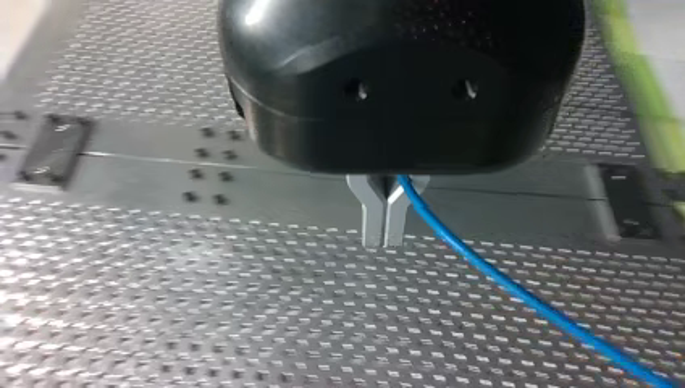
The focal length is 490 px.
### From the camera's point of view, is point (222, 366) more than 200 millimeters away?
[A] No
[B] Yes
B

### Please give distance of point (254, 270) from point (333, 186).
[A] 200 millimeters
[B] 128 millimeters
B

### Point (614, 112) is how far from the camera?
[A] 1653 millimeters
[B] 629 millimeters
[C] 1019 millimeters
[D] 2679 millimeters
B

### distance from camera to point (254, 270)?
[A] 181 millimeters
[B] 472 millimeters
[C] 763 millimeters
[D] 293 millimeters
B

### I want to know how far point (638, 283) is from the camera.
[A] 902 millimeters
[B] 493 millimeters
B

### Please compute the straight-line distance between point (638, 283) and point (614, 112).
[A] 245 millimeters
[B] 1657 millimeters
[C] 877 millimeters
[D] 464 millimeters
A

